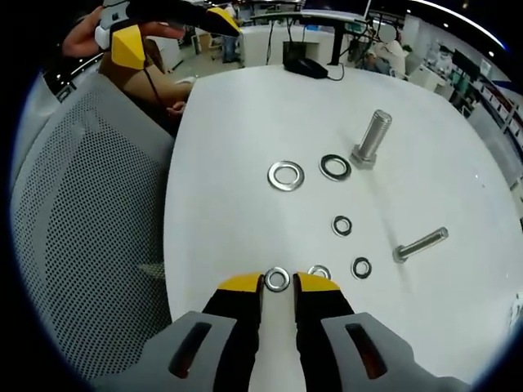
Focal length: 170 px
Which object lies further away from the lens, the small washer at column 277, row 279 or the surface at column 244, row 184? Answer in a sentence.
Comparing the surface at column 244, row 184 and the small washer at column 277, row 279, the more distant object is the surface at column 244, row 184.
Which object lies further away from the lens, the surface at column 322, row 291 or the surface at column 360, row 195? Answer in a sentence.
Comparing the surface at column 360, row 195 and the surface at column 322, row 291, the more distant object is the surface at column 360, row 195.
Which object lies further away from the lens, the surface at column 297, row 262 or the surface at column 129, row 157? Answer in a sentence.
Comparing the surface at column 129, row 157 and the surface at column 297, row 262, the more distant object is the surface at column 129, row 157.
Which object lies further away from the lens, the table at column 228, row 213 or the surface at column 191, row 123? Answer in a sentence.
Comparing the surface at column 191, row 123 and the table at column 228, row 213, the more distant object is the surface at column 191, row 123.
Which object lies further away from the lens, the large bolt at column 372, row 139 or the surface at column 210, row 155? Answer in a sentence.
Comparing the surface at column 210, row 155 and the large bolt at column 372, row 139, the more distant object is the surface at column 210, row 155.
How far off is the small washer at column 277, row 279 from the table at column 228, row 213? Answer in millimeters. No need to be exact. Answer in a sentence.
Going straight from the table at column 228, row 213 to the small washer at column 277, row 279 covers 71 mm.
